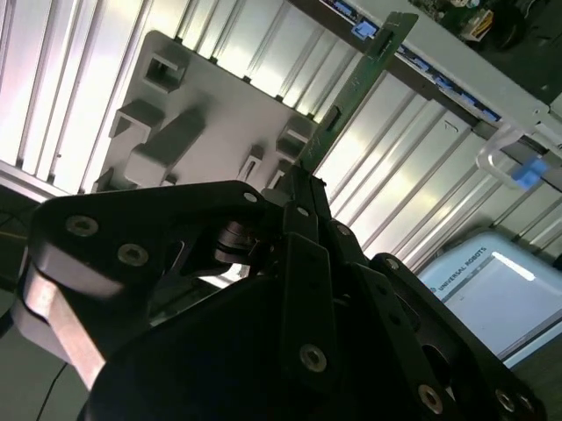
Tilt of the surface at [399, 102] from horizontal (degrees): 0
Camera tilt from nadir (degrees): 30
